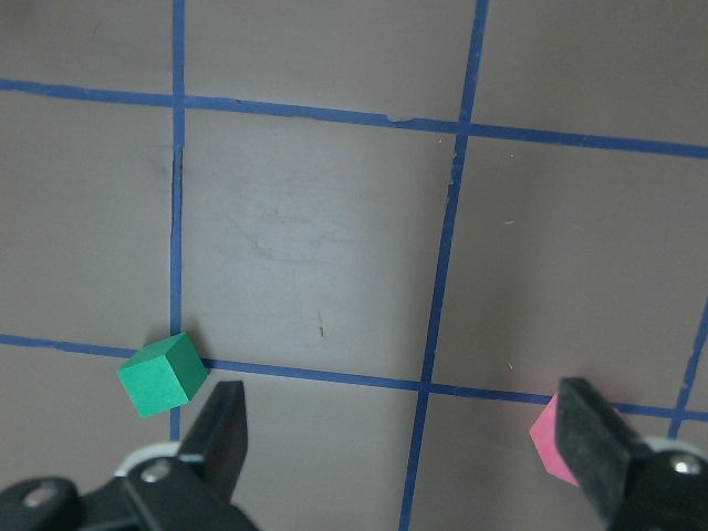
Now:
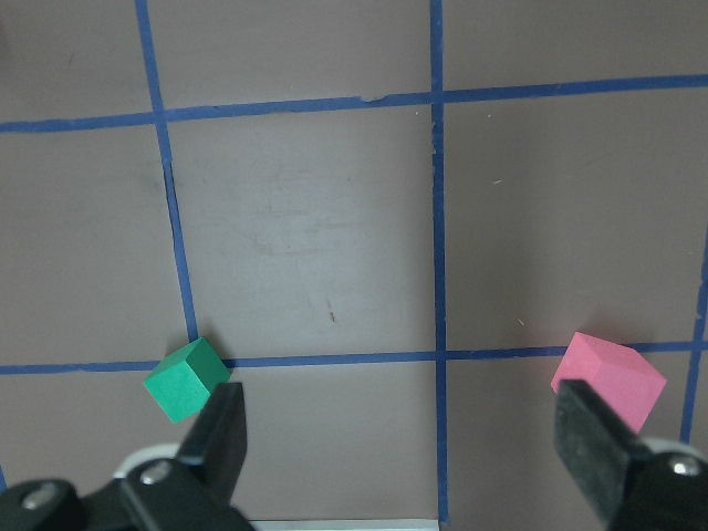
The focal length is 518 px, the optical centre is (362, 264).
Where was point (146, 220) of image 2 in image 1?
[147, 204]
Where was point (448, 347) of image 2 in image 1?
[433, 380]
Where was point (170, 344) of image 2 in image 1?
[151, 335]
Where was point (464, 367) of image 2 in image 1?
[445, 402]
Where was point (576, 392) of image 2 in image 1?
on the gripper
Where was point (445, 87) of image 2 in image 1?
[473, 120]
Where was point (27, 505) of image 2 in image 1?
on the gripper
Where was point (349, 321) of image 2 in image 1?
[337, 338]
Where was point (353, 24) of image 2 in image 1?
[391, 42]
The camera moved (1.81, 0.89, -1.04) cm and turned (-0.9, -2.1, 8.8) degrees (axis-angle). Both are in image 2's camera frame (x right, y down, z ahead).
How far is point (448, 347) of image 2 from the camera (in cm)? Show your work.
Match in image 1: (433, 380)
Lens distortion: small
Without the rotation = (433, 380) rotated by (0.9, 2.1, -8.8) degrees = (469, 359)
Disparity in x = 469 - 448 = 21 px
Pixels from centre = 469 - 362 = 107 px
Depth = (focal length · move right - pixels from centre · move ahead) / disparity = (518 · 1.81 - 107 · (-1.04)) / 21 = (937.58 - (-111.28)) / 21 = 1048.86 / 21 = 49.9 cm
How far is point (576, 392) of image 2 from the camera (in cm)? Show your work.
Match in image 1: it moves with the camera, so can't triangulate
Estimated depth ≈ 13.2 cm
